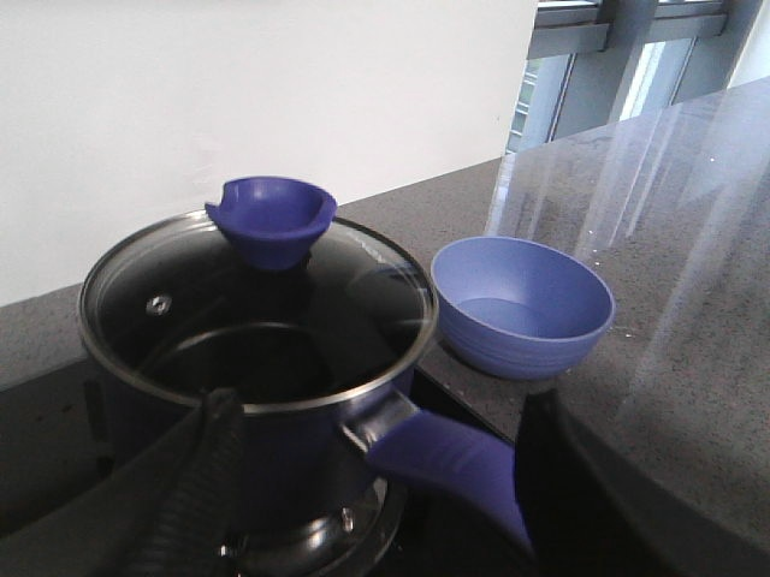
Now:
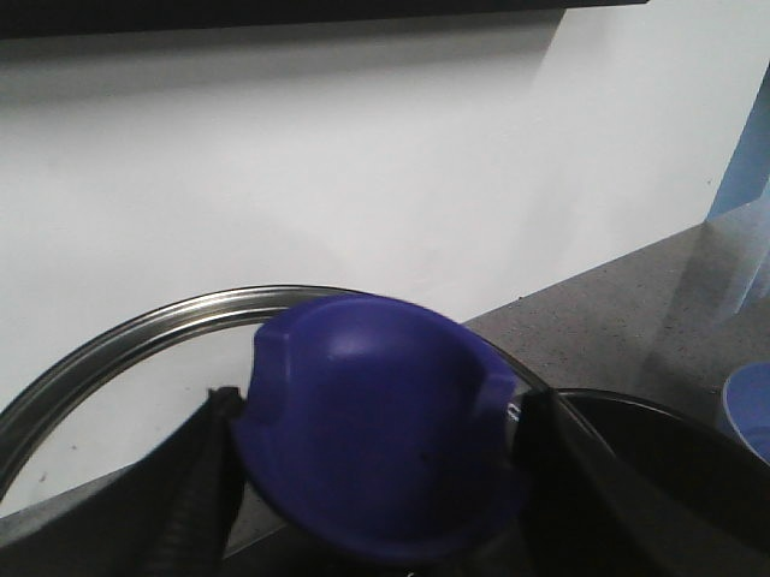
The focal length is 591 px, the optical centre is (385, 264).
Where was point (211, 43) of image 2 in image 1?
out of view
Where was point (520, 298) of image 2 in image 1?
hidden
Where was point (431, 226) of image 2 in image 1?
[196, 123]
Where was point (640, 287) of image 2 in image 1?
[427, 202]
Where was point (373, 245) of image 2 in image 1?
[132, 136]
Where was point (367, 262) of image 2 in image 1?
[127, 153]
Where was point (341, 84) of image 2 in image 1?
out of view
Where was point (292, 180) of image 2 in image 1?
[21, 55]
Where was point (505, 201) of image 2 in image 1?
[278, 108]
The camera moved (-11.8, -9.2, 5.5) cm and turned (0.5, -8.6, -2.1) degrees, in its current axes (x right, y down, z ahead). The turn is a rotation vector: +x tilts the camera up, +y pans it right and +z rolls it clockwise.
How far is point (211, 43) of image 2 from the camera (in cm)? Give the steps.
Same point in image 1: out of view, so can't triangulate
Depth ≈ 31.5 cm
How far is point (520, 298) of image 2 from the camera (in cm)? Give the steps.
Same point in image 1: hidden, so can't triangulate
Depth ≈ 62.0 cm
